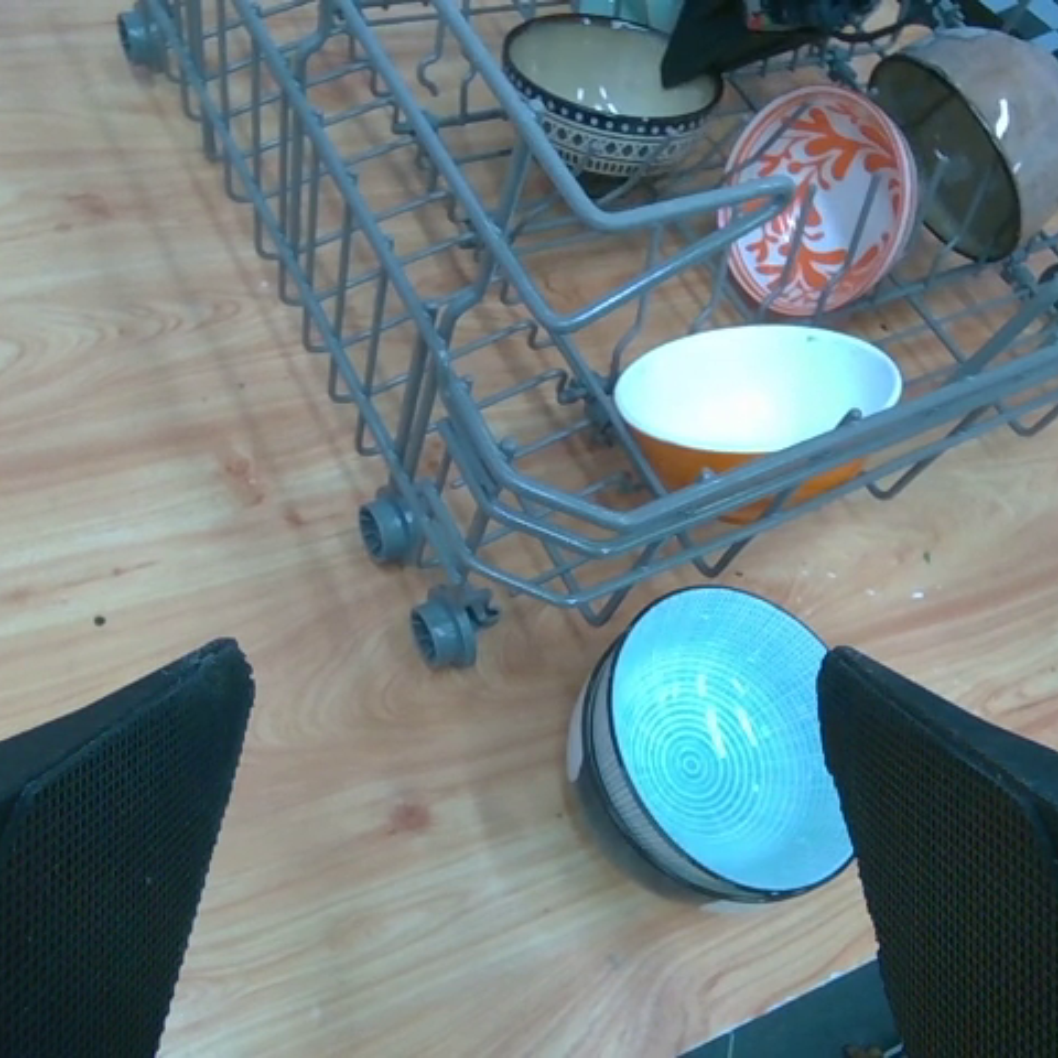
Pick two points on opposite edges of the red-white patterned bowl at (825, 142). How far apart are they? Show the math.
Real span ≈ 11.3 cm
Opposite edges: (823, 84), (823, 309)
Span in pixels = 309 - 84 = 225 px
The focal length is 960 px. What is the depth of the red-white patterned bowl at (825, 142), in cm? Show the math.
Distance from the camera = focal length × real span / span in pixels = 960 × 11.3 / 225 = 48.2 cm
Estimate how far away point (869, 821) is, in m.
0.126
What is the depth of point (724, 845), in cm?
33.7
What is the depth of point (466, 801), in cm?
38.0
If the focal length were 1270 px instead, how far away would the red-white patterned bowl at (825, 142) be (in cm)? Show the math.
Distance from the camera = focal length × real span / span in pixels = 1270 × 11.3 / 225 = 63.8 cm
